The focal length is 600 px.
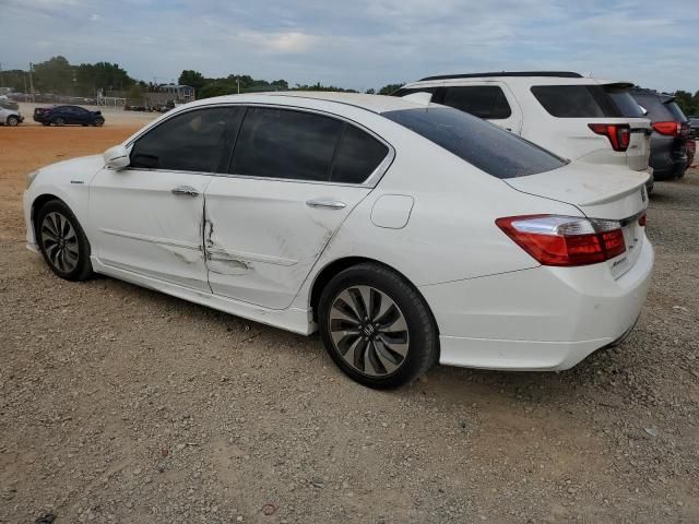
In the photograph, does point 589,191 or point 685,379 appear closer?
point 589,191

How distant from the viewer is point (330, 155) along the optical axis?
11.3ft

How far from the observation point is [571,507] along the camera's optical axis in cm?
255

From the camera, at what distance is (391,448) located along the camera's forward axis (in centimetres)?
292

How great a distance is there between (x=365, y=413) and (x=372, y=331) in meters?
0.43

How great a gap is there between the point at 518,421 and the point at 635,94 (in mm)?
9354

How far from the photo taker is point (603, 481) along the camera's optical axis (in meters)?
2.70

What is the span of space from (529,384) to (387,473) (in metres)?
1.20

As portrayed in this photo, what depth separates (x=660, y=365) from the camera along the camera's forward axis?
378cm

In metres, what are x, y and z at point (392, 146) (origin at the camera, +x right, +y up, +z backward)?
(0.23, 0.62, -3.25)

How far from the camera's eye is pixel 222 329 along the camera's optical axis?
4176 mm

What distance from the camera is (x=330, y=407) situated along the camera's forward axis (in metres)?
3.24

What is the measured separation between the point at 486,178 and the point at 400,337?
936 millimetres

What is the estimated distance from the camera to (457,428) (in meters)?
3.10

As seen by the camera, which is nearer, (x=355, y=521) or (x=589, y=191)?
(x=355, y=521)

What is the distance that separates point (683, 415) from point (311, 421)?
199 cm

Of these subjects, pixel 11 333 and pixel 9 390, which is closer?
pixel 9 390

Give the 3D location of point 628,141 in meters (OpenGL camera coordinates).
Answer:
(3.12, 1.35, -6.72)

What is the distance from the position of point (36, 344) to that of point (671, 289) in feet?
16.4

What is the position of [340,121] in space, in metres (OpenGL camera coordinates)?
(-0.05, 0.81, -3.48)

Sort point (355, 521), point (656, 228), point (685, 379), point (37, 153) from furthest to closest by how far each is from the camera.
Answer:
1. point (37, 153)
2. point (656, 228)
3. point (685, 379)
4. point (355, 521)

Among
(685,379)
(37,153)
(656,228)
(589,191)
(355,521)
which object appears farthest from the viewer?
(37,153)

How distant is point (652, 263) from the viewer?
348 cm
